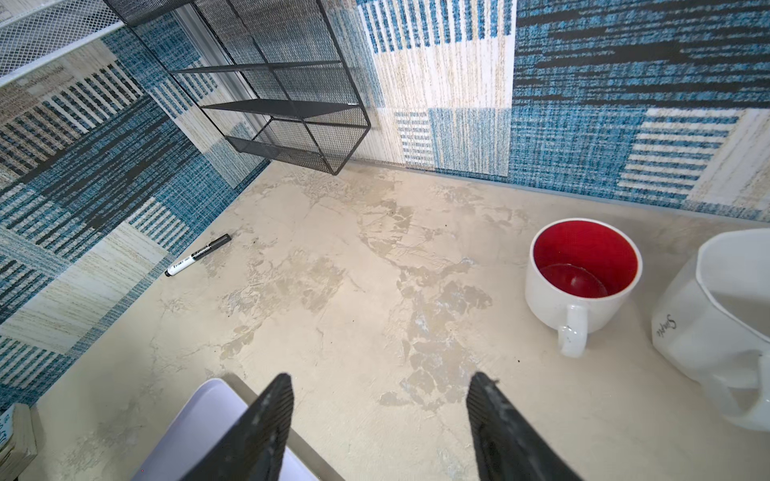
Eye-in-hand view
How far must the arm move sideways so the gripper is aligned with the red-lined mug seen at (584, 271)?

9.2 inches to the right.

The red-lined mug seen at (584, 271) — how far ahead of the fingertips along the approach axis?

7.6 inches.

